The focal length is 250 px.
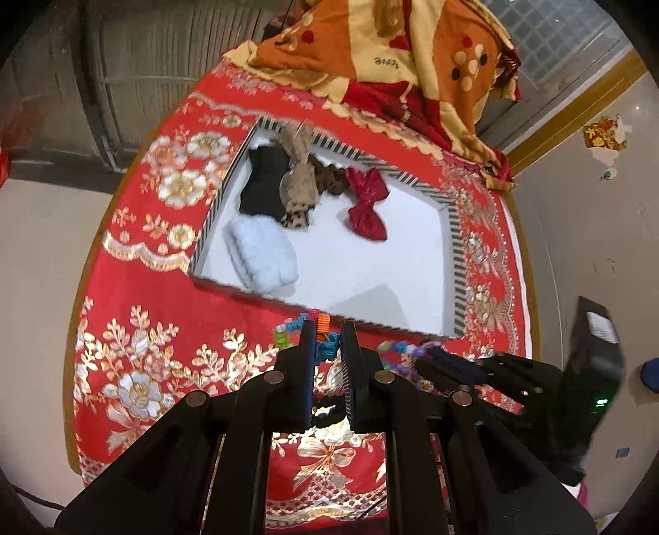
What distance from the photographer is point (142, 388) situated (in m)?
0.18

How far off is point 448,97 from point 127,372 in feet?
2.46

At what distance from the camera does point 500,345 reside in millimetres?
371

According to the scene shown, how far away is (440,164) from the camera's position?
0.47 metres

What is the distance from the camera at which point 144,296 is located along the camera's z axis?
0.687ft

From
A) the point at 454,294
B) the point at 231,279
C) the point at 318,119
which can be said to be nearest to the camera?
the point at 231,279

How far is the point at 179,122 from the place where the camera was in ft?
0.89

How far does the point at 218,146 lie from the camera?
0.29m

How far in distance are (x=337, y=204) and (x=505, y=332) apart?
396 mm

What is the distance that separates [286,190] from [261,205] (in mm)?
32

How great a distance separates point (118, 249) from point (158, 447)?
24.8 cm

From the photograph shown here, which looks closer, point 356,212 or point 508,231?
point 356,212

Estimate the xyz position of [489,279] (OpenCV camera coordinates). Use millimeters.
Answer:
(311, 20, 410)

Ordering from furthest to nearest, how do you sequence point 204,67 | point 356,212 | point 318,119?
point 204,67 → point 318,119 → point 356,212

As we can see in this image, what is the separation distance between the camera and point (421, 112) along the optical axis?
47.9 cm

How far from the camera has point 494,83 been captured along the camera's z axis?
0.47 meters

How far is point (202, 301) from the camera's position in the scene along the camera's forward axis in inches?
9.15

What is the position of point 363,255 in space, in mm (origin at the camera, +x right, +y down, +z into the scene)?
(47, -17, 315)

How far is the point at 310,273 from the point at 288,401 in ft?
0.71

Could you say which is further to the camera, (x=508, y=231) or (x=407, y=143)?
(x=508, y=231)

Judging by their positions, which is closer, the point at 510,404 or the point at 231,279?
the point at 231,279

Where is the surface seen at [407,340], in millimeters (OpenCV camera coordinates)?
(104, 92, 303)

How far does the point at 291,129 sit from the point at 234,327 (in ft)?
0.77
